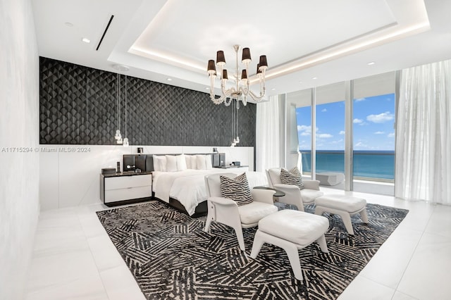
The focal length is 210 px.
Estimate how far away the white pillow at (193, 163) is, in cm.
578.1
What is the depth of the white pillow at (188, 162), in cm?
574.2
